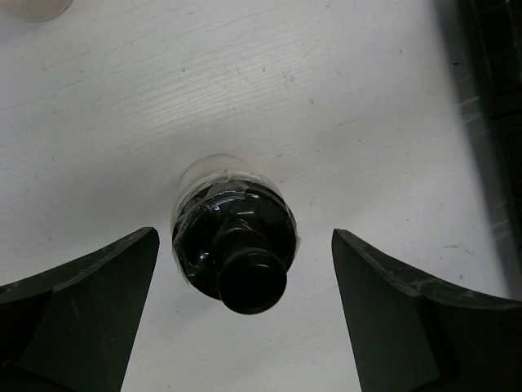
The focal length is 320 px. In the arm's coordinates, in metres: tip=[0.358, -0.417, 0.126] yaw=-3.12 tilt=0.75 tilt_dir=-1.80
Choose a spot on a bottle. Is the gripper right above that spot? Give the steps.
Bottle: pixel (234, 232)
Going straight down, the gripper lands at: (243, 235)
Error right in the image ≈ -0.007 m
Error up in the image ≈ 0.005 m
Image right, in the arm's axes = (cos(yaw), sin(yaw)) = (cos(-3.12), sin(-3.12)) = (-1.000, -0.022)
Image up, in the arm's axes = (-sin(yaw), cos(yaw)) = (0.022, -1.000)
Move = error right · image right + error up · image up = -0.007 · (-1.000, -0.022) + 0.005 · (0.022, -1.000) = (0.007, -0.005) m
Goal = tip + move = (0.358, -0.417) + (0.007, -0.005) = (0.365, -0.422) m
Distance to move = √(0.007² + (-0.005)²) = 0.009 m
Lined up (within 0.02 m)? 0.009 < 0.02, so yes
